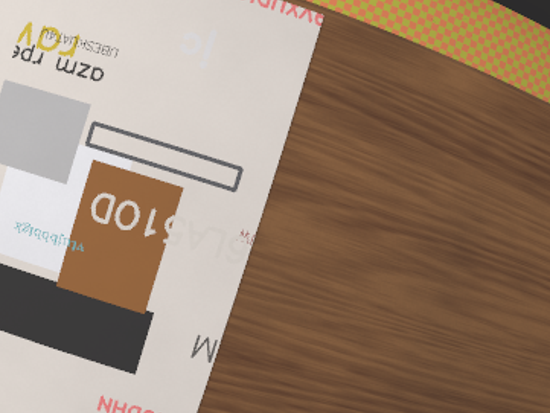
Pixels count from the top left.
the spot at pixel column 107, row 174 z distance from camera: 0.184 m
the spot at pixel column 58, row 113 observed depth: 0.181 m
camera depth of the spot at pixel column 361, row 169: 0.194 m
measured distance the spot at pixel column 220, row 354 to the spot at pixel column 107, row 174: 0.067 m
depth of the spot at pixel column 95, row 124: 0.182 m
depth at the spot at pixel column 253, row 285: 0.192 m
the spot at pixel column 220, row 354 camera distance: 0.191 m
